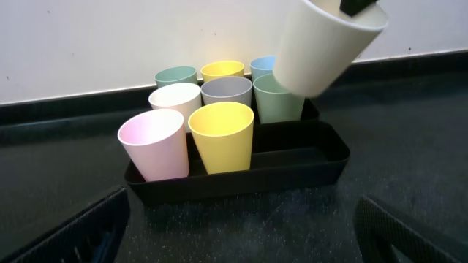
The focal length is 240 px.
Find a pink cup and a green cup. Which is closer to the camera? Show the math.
Pink cup: at (153, 142), depth ≈ 24.5 cm
Green cup: at (278, 98), depth ≈ 32.0 cm
Compare the depths: 24.5 < 32.0
Closer to the camera: pink cup
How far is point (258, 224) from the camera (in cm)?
25.3
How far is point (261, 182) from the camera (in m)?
0.27
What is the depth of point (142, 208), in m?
0.28
